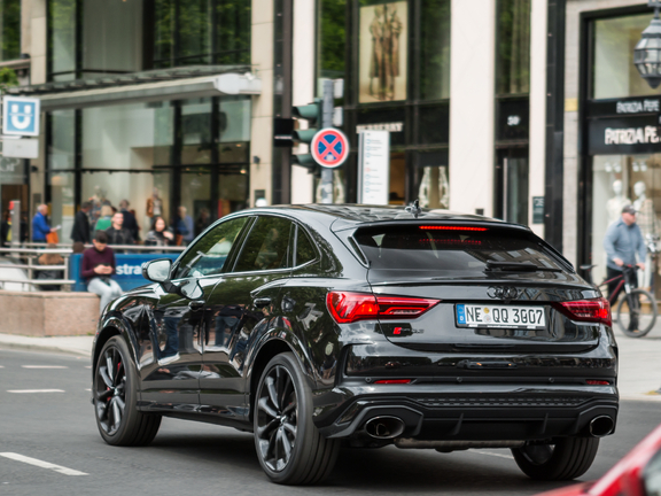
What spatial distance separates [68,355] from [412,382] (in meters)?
11.4

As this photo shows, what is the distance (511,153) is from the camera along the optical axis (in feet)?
77.5

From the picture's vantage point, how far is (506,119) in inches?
931

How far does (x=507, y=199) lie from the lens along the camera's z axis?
934 inches

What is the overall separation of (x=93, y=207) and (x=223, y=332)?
27.7m

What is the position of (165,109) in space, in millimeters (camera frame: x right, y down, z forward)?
(-4173, -3504, 31897)

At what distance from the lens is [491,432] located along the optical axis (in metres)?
6.21

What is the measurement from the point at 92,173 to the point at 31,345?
17866 mm

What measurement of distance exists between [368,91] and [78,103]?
10.6m

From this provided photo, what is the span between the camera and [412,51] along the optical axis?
83.4 ft

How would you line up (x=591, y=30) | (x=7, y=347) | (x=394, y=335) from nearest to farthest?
(x=394, y=335), (x=7, y=347), (x=591, y=30)

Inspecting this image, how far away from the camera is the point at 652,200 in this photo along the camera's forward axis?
2143 cm

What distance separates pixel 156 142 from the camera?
32488mm

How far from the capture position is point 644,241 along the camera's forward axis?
19769mm

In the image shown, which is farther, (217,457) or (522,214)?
(522,214)

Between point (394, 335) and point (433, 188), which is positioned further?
point (433, 188)

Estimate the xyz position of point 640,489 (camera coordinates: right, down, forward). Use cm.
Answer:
(57, 44, 232)

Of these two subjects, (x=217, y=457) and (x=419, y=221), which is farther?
(x=217, y=457)

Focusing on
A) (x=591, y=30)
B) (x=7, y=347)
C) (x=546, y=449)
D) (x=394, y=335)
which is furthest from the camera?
(x=591, y=30)

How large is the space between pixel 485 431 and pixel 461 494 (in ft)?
1.87

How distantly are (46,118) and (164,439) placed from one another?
1132 inches

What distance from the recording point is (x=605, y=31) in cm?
2263

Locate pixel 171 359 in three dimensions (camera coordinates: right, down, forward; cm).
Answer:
(-98, 69, 774)
